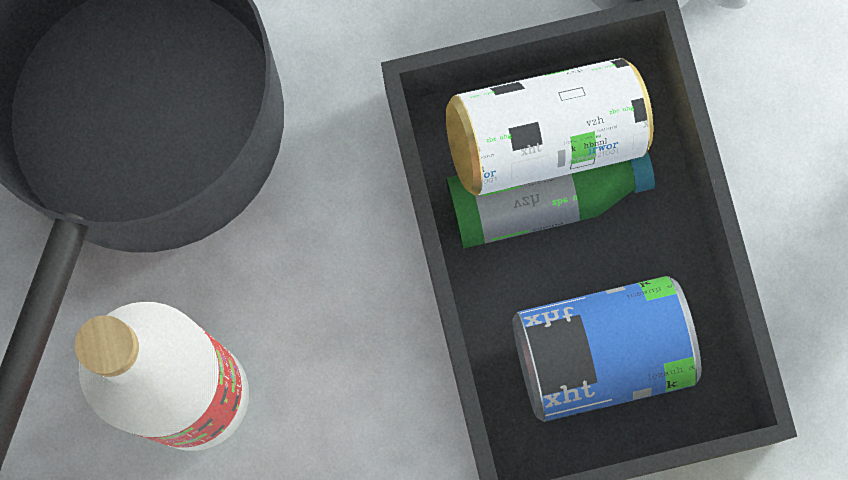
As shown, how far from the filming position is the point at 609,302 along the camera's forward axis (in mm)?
1123

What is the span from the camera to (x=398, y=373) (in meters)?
1.18

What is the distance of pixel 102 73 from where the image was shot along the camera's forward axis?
4.007 feet

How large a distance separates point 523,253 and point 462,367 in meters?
0.12

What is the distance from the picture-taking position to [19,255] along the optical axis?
3.951 ft

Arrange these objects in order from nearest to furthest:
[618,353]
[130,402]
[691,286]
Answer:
[130,402] < [618,353] < [691,286]

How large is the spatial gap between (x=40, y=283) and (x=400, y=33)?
0.32 metres

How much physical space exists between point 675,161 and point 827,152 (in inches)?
4.16

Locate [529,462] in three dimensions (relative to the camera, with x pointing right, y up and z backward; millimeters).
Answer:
(71, -150, -1169)

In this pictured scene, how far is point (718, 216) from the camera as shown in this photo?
113.0 cm

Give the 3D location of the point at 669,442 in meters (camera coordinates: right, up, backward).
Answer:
(0.165, -0.136, -1.169)

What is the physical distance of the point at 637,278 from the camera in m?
1.19

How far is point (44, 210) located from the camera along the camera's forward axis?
3.582 feet

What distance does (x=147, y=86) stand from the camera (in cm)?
121.9

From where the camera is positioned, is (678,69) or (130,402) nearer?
(130,402)

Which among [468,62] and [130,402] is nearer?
[130,402]

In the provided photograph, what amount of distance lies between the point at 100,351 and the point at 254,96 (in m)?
0.37

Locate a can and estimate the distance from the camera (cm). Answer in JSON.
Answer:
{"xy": [607, 348], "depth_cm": 110.7}
